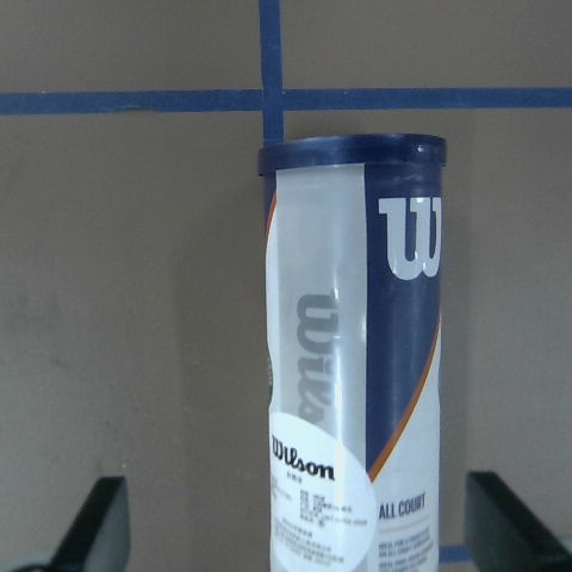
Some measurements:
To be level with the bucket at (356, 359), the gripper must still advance 5.0 centimetres.
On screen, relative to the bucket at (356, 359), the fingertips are lower.
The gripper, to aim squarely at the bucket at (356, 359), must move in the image up.
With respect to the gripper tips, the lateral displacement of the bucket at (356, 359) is 2.7 centimetres to the right.
